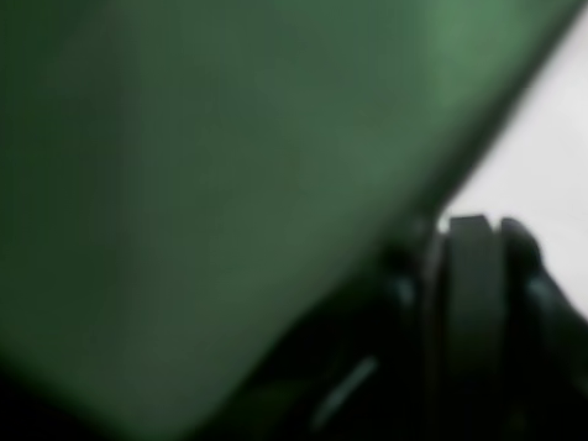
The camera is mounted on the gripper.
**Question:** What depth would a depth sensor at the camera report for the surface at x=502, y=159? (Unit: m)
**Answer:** The range from the camera to the surface at x=502, y=159 is 0.202 m.

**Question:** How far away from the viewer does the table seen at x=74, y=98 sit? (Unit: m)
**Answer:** The estimated depth of the table seen at x=74, y=98 from the camera is 0.200 m.

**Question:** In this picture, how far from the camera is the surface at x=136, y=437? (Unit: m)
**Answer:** The surface at x=136, y=437 has a depth from the camera of 0.180 m.

